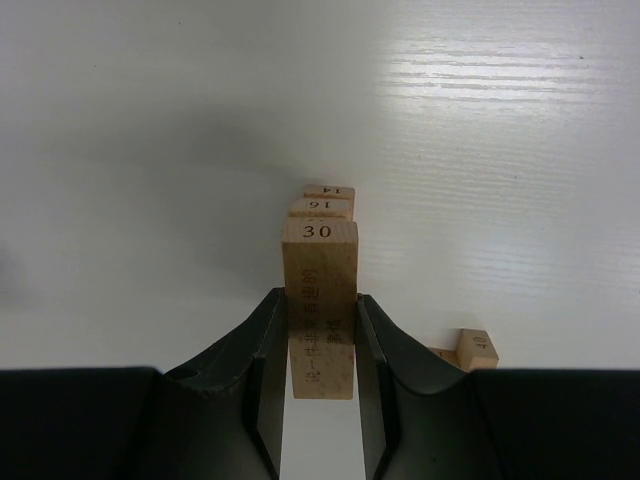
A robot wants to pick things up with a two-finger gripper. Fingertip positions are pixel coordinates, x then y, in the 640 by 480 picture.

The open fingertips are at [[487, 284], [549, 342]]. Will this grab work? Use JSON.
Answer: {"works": false, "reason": "misses"}

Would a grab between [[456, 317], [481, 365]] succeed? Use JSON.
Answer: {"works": true}

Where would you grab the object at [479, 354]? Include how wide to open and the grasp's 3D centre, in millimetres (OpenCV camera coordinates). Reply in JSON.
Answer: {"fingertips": [[443, 311], [496, 371]], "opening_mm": 56, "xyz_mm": [83, 56, 226]}

